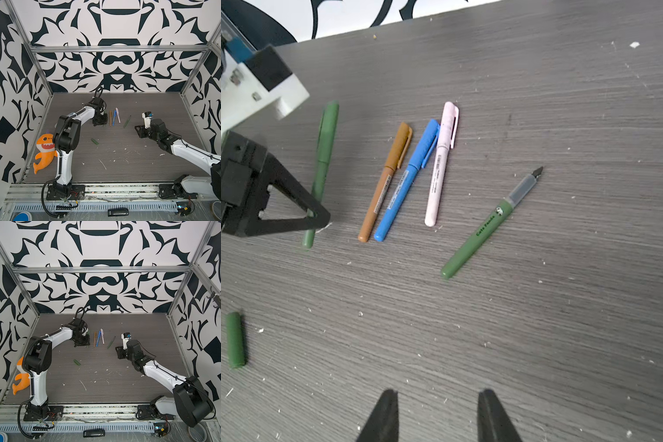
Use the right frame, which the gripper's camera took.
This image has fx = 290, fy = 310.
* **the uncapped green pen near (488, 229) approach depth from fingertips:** 0.163 m
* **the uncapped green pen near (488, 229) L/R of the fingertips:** right
